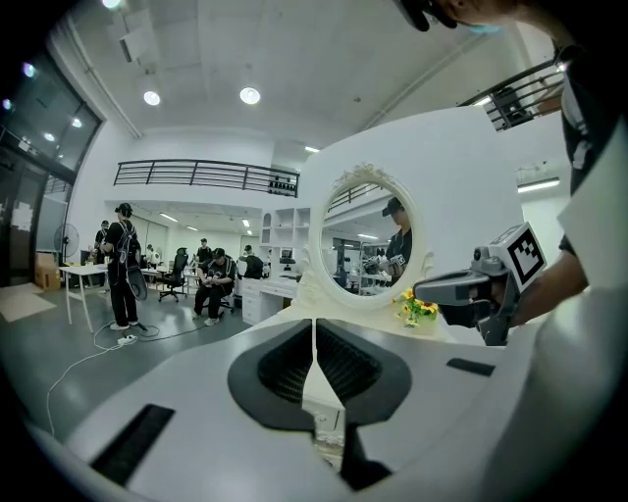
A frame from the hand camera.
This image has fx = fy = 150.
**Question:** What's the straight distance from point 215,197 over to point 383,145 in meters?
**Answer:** ~3.92 metres

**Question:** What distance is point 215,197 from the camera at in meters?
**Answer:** ~3.39 metres

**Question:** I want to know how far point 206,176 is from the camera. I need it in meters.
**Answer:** ~3.42 metres

